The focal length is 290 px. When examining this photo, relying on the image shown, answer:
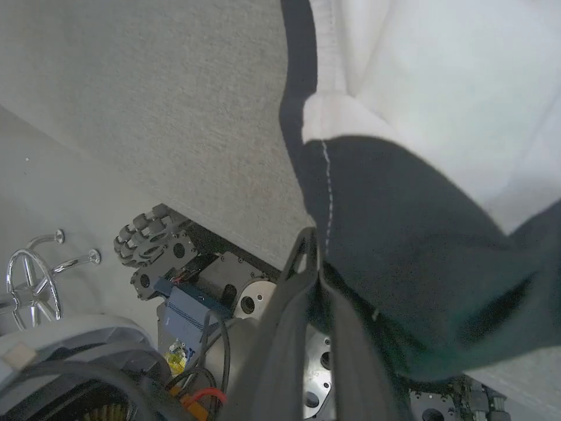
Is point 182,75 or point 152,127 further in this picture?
point 152,127

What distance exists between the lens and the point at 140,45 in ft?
0.63

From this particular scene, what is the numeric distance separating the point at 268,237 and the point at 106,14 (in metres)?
0.19

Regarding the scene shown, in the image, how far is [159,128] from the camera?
199 millimetres

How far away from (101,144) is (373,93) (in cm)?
21.8

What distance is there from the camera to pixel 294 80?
0.447 feet

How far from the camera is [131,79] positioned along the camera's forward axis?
0.20 meters

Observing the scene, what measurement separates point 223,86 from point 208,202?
0.235ft

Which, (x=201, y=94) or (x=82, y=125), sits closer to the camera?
(x=201, y=94)

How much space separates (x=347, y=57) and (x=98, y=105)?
20.2 cm

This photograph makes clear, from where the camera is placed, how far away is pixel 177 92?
184mm

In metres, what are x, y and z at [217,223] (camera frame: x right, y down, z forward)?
(-0.040, 0.008, 0.192)

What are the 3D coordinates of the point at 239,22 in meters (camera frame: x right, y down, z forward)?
(-0.022, -0.100, 0.153)

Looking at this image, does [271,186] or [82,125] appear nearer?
[271,186]

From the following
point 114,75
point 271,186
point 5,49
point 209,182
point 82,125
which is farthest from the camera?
point 5,49

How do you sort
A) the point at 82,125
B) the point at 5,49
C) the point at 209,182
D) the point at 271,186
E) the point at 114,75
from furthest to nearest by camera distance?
1. the point at 5,49
2. the point at 82,125
3. the point at 114,75
4. the point at 209,182
5. the point at 271,186

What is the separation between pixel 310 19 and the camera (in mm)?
128

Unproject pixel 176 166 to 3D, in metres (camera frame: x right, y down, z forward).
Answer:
(-0.069, -0.029, 0.199)

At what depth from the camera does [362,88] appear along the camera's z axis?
0.11 meters

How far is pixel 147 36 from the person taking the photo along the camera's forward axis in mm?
187

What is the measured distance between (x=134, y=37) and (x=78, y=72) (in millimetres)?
75

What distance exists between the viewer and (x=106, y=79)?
0.22 m

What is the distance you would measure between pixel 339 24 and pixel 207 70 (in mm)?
84
